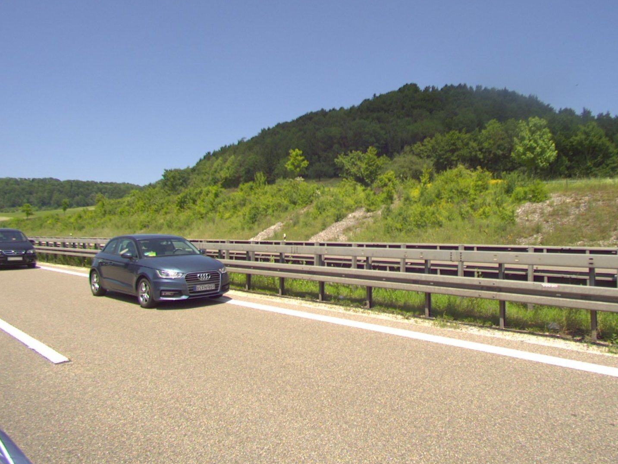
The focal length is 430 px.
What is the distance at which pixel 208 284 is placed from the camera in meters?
9.11

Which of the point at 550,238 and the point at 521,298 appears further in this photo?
the point at 550,238

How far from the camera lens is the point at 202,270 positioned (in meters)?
9.10

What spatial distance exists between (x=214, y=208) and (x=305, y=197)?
55.9 ft

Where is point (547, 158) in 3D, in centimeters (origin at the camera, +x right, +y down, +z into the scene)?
(2031, -609, 3525)

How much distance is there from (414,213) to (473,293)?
2940 centimetres

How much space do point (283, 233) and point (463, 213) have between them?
1959 centimetres

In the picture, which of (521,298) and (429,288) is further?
(429,288)

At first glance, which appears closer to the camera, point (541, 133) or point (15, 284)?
point (15, 284)

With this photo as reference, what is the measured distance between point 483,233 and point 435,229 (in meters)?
4.19

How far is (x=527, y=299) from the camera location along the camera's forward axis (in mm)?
5987

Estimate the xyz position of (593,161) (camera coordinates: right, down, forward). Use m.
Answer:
(48.09, -11.57, 69.49)

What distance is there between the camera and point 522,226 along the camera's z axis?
29.2 m

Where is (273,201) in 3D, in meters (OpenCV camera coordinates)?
(-4.40, -3.72, 54.89)

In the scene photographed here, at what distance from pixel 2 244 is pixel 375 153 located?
3890 centimetres

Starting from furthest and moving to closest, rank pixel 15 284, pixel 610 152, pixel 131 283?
pixel 610 152
pixel 15 284
pixel 131 283

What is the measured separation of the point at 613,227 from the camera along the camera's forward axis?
83.2ft

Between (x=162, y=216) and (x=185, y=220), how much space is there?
17.3 m

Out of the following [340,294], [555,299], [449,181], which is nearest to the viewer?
[555,299]

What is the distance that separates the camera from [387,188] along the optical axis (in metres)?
46.2

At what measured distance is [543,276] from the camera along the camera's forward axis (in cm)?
734

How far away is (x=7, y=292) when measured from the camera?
452 inches

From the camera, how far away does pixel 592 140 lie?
2694 inches
